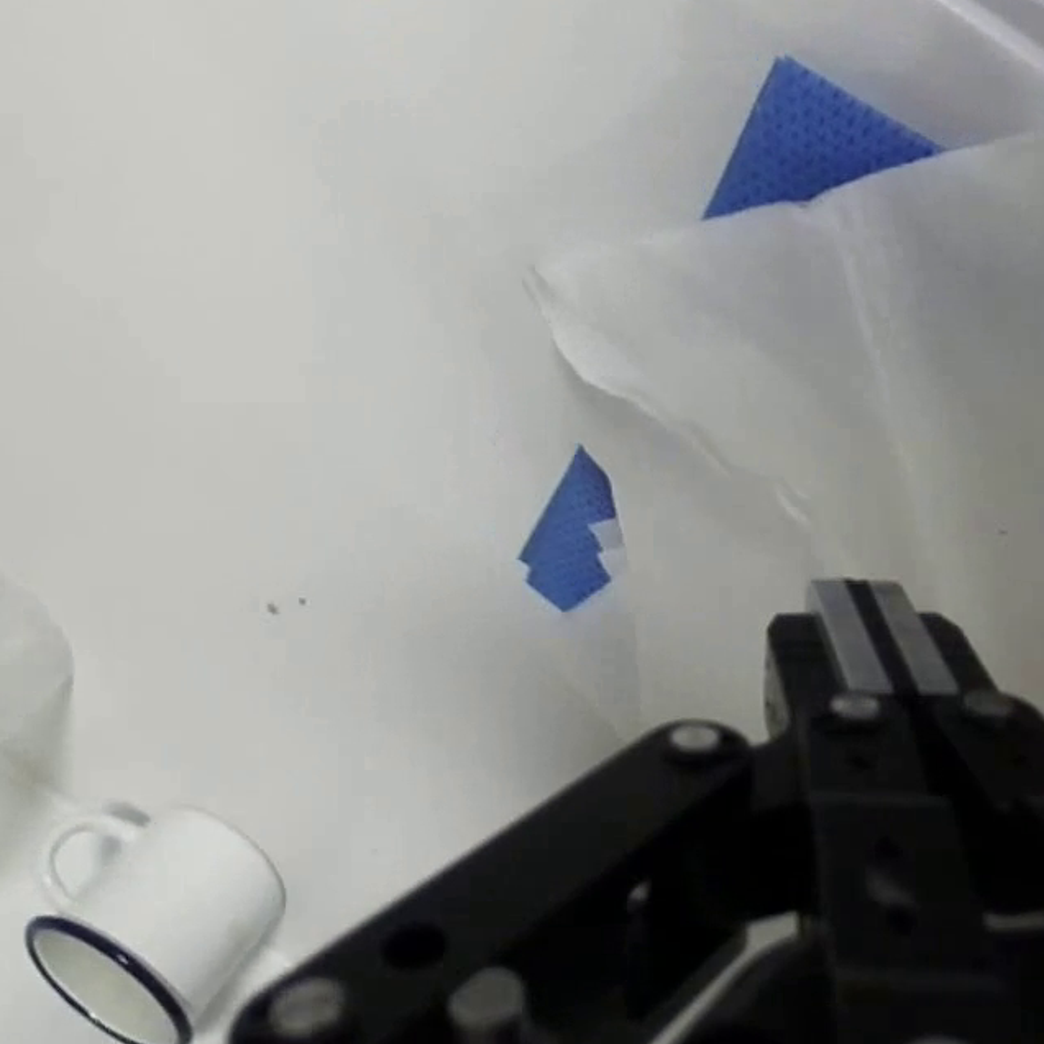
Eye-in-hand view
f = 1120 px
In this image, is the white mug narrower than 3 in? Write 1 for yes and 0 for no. 0
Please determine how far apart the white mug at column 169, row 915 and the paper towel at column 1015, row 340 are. 17.8 in
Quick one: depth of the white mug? 20.2 in
